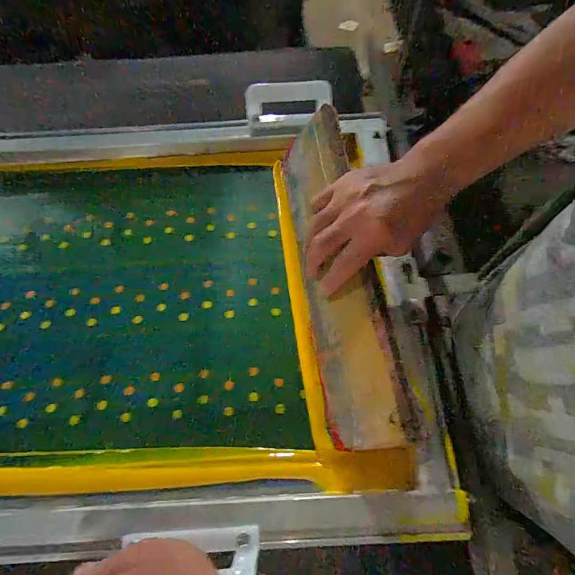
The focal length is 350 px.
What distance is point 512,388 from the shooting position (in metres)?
0.30

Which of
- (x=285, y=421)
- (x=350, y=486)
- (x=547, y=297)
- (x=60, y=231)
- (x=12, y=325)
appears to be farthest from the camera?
(x=60, y=231)

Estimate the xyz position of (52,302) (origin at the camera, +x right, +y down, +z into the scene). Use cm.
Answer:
(-30.0, 1.9, 45.0)

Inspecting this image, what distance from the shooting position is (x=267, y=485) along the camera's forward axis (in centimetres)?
36.0

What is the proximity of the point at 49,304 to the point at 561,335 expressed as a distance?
533 mm

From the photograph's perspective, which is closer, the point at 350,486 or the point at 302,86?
the point at 350,486

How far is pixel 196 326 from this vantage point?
0.43 m

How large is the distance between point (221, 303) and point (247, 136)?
26.2 cm

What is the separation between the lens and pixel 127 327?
0.43 meters

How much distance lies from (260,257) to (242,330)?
0.335 ft

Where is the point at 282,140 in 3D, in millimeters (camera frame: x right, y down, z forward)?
(-7, -220, 528)

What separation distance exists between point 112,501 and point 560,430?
0.40 metres

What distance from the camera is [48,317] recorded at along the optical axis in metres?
0.44

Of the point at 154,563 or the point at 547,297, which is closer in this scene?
the point at 547,297

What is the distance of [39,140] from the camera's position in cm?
53.0

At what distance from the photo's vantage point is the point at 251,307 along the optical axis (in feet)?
1.43

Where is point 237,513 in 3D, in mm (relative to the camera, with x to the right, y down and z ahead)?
(-47, 211, 331)

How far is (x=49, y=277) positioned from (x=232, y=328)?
257mm

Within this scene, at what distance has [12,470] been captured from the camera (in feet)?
1.22

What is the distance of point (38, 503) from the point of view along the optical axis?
35.8 centimetres

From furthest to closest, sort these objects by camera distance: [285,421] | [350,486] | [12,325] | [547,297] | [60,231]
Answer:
[60,231] → [12,325] → [285,421] → [350,486] → [547,297]

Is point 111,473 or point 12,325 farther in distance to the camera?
point 12,325

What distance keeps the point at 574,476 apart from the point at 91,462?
1.389 feet
